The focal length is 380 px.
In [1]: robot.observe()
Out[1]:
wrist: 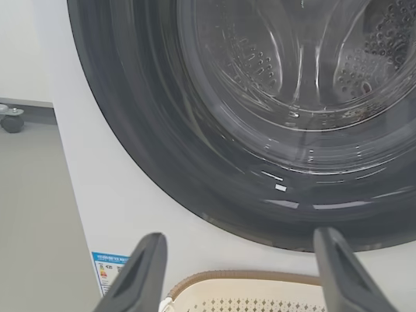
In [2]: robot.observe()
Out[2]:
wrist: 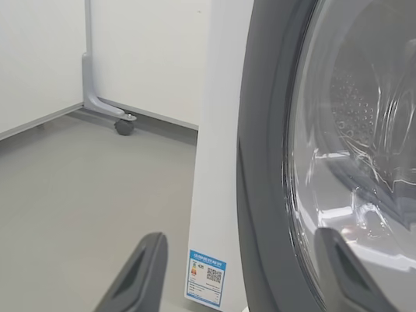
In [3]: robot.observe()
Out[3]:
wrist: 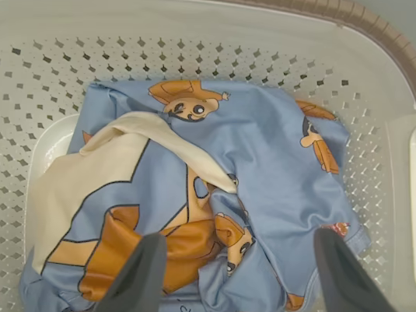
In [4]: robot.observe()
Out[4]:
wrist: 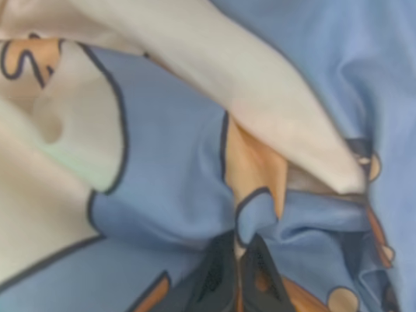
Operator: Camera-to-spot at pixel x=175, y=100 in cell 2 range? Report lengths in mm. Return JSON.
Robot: {"estimate_mm": 1226}
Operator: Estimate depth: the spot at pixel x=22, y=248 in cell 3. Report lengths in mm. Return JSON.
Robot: {"estimate_mm": 273}
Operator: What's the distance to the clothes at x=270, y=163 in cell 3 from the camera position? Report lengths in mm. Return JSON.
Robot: {"estimate_mm": 261}
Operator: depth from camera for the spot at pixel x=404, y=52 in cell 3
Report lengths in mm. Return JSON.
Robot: {"estimate_mm": 208}
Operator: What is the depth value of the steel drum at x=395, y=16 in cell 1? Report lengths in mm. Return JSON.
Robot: {"estimate_mm": 389}
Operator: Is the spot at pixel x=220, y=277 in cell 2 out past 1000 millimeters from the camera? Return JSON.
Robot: {"estimate": false}
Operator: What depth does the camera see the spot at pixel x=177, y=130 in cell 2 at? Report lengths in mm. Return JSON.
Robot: {"estimate_mm": 1376}
